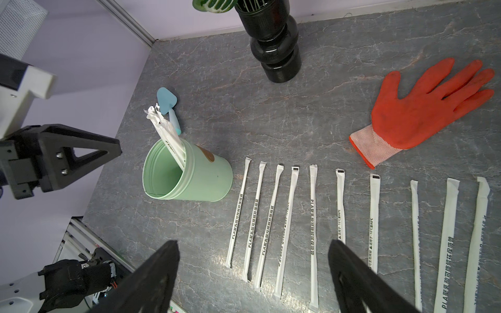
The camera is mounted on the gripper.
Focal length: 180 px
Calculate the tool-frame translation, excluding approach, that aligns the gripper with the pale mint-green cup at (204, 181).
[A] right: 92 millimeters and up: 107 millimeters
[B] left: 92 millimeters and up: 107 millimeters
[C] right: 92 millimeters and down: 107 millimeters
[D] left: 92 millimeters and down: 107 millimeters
D
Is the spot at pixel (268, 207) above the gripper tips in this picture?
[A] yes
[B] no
A
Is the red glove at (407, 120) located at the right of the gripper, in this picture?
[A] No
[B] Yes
B
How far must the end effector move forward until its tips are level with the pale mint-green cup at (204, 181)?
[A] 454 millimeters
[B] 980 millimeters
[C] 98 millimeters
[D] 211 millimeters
D
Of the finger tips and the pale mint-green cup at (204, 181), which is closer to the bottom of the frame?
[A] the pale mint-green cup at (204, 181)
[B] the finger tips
B
